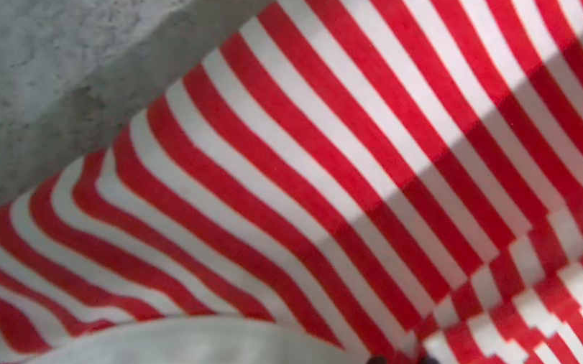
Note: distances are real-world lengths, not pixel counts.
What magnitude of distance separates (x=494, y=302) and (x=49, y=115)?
107 millimetres

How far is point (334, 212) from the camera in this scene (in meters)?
0.116

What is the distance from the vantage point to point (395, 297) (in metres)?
0.124

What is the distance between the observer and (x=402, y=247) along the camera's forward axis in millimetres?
119

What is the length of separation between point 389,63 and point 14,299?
0.295 ft

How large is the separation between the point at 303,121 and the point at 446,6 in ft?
0.124

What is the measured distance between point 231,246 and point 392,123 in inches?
1.75

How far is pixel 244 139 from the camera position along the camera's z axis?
10.5cm

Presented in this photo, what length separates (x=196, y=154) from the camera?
10.7 centimetres

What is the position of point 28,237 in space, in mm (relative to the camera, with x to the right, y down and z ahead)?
(-52, 9, 117)

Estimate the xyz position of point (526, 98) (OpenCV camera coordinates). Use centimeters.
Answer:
(5.5, -1.8, 10.5)

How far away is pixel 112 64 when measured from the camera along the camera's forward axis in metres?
0.111

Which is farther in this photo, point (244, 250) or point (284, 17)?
point (244, 250)

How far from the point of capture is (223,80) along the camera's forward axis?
10.2 centimetres

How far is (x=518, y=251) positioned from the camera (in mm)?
115

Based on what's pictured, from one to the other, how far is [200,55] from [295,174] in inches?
1.27

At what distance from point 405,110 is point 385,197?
0.068 feet

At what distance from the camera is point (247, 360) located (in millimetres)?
122

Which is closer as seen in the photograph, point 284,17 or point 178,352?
point 284,17

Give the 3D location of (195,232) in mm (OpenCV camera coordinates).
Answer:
(-19, 9, 116)
